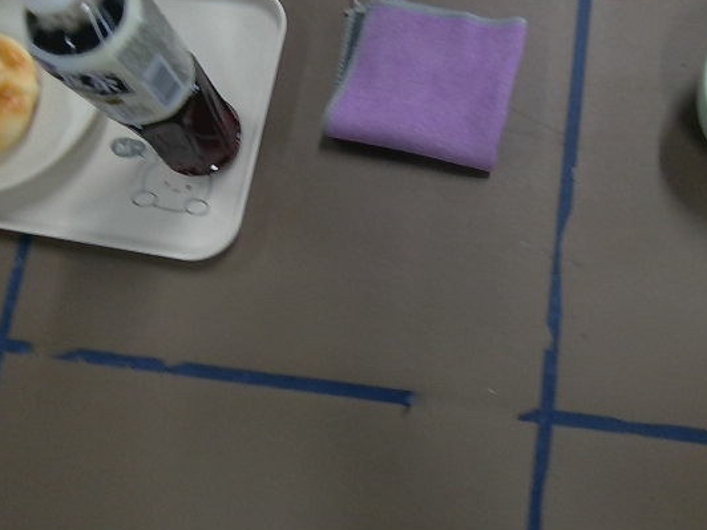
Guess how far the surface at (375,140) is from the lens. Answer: 17.4in
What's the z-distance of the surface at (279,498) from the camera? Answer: 16.6in
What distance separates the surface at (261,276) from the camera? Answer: 17.7in
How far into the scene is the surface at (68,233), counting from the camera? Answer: 18.4in
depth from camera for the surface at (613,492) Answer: 15.7in
